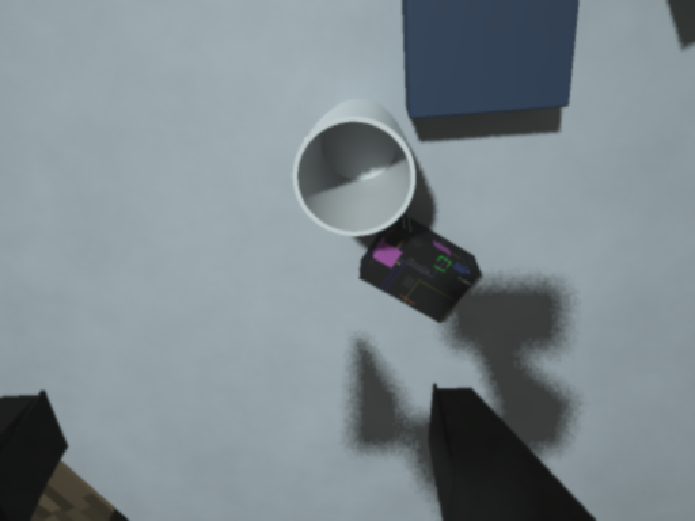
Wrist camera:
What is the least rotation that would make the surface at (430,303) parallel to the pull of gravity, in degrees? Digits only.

90

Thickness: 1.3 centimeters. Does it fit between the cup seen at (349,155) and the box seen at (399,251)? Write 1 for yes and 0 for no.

1

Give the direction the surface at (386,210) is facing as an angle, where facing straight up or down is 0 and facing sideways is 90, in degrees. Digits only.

89

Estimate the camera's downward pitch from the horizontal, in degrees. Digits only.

64

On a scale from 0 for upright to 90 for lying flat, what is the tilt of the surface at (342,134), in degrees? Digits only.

90

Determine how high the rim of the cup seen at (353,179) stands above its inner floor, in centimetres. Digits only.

6.5

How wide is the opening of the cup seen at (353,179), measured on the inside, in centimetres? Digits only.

4.7

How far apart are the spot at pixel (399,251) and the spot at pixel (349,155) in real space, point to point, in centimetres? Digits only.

5.8

